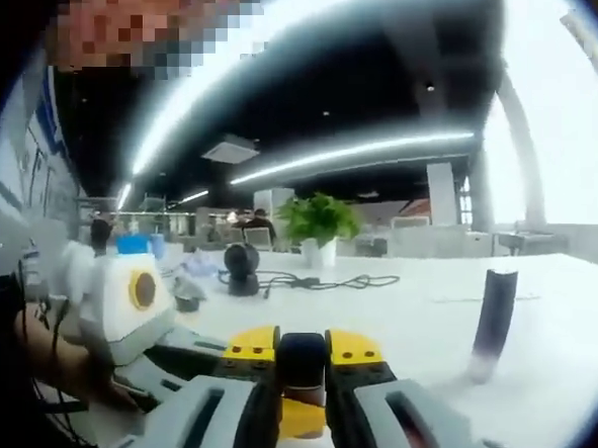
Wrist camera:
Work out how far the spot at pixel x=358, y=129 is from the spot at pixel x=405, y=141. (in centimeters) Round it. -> 96 centimeters
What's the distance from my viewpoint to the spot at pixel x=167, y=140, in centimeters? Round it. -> 336 centimeters
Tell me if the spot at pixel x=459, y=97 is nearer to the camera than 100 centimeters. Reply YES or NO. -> NO
